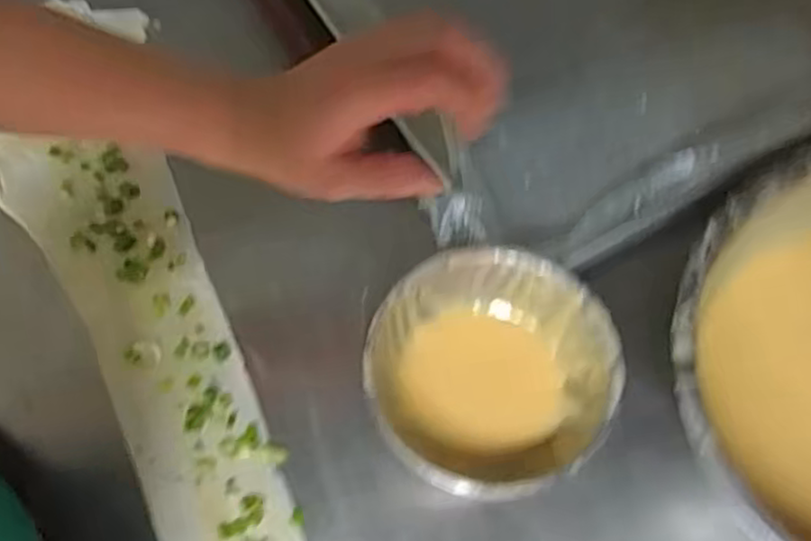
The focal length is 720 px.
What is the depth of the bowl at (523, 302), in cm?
51.3
